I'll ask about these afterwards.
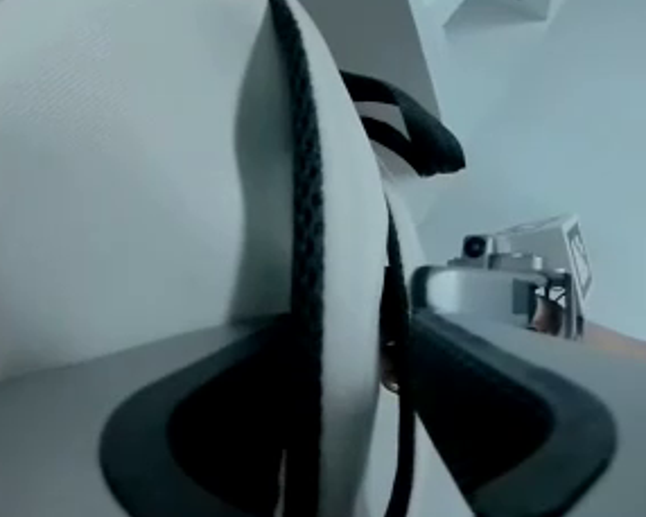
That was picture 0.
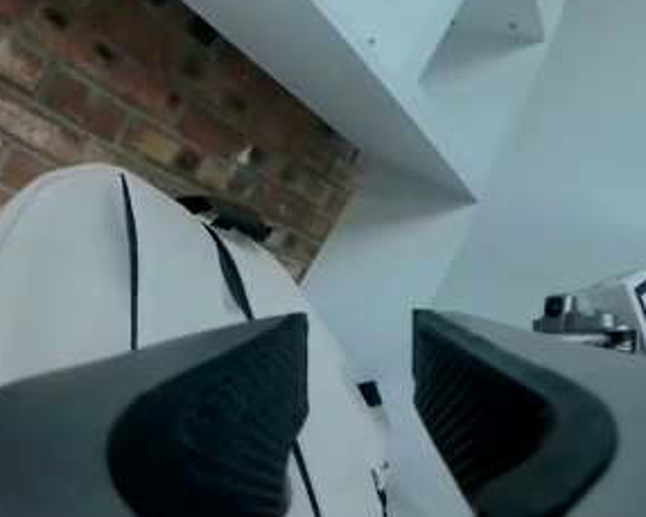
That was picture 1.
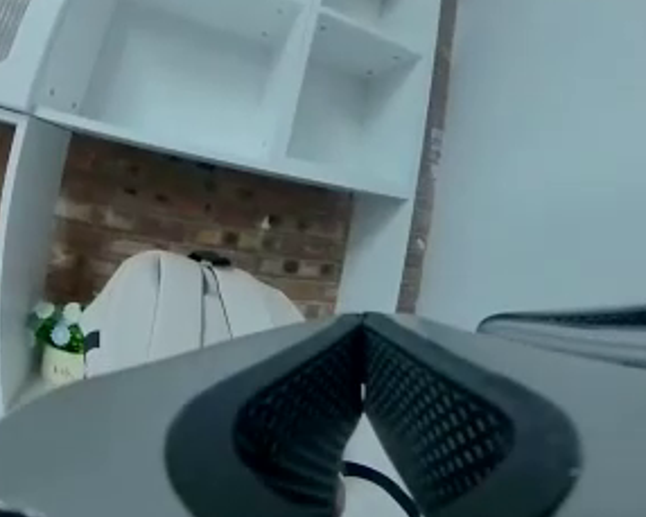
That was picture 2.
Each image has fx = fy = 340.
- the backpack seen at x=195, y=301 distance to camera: 511 mm.
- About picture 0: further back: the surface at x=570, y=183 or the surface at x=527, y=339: The surface at x=570, y=183.
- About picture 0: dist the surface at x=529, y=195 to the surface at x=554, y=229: 589 mm.
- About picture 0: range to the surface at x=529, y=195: 690 mm.
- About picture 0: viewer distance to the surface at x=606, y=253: 603 mm.
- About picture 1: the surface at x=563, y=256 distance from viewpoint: 657 mm.
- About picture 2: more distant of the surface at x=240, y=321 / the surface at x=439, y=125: The surface at x=439, y=125.
